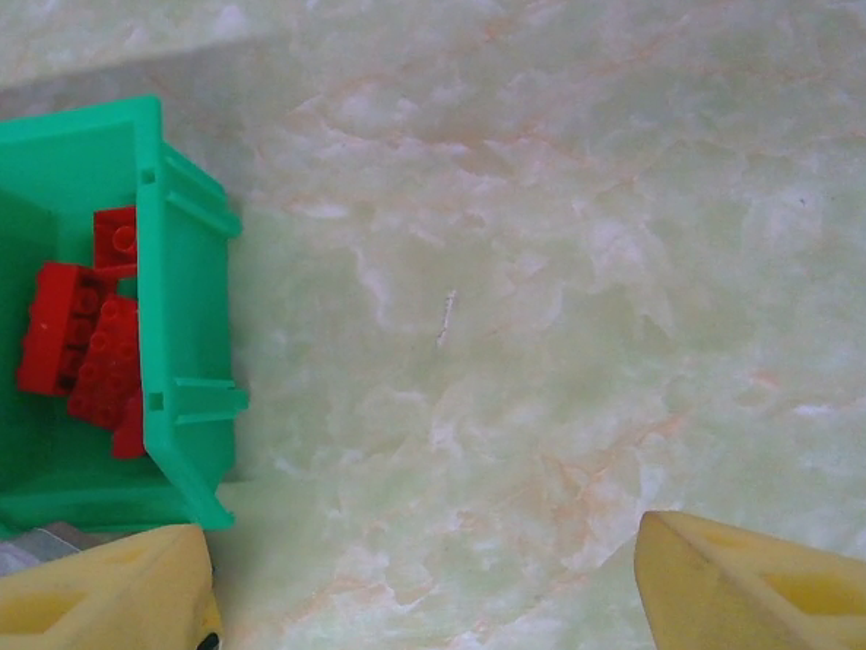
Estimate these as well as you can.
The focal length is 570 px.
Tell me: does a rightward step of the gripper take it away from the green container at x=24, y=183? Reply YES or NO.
YES
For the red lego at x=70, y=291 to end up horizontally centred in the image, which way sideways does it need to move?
right
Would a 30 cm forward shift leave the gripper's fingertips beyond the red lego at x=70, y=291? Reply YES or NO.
YES
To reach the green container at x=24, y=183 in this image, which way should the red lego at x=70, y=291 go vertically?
up
